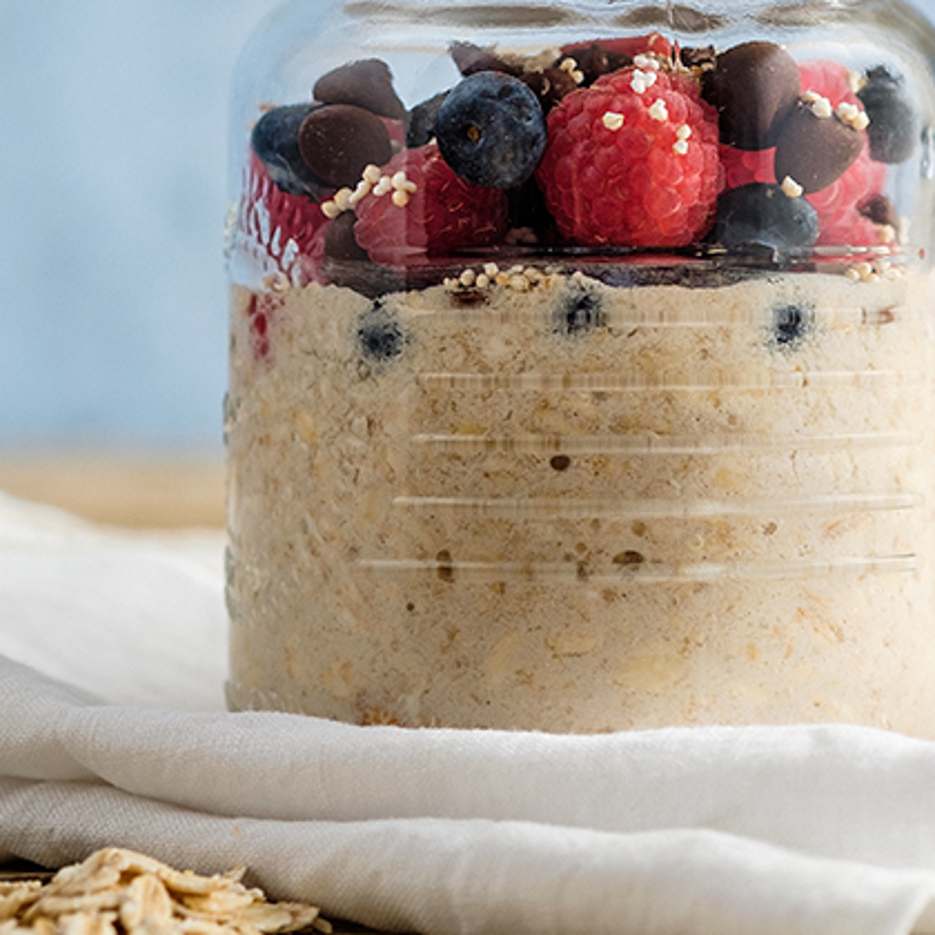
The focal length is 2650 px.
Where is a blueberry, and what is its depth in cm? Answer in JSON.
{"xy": [490, 130], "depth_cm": 30.2}
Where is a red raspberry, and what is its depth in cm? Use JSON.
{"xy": [633, 161], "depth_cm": 30.3}
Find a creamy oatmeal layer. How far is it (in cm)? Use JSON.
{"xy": [602, 499], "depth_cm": 30.9}
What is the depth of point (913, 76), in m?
0.337
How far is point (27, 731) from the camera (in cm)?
30.5
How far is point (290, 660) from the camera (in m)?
0.325
